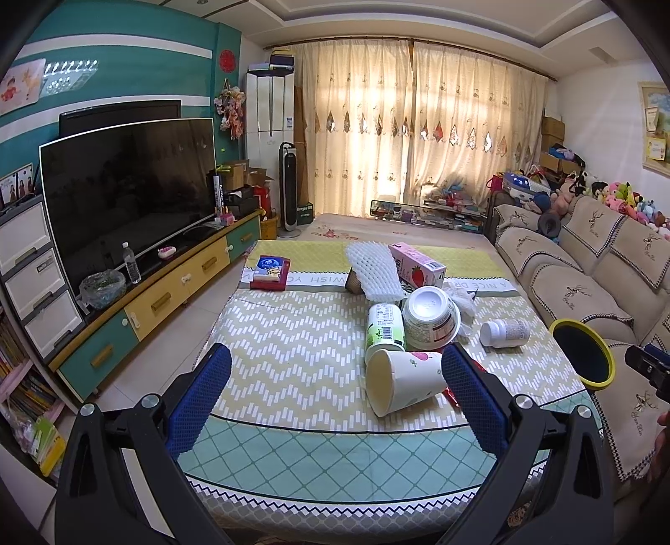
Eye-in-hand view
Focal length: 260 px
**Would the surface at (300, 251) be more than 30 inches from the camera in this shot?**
no

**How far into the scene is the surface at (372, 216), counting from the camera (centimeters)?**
around 265.8 centimeters

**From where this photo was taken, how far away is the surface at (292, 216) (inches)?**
around 101.6 inches

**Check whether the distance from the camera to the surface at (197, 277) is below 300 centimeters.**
yes

